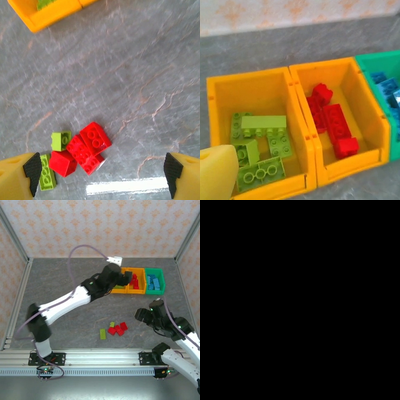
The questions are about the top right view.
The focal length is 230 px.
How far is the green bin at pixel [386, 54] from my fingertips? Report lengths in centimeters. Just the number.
37.3
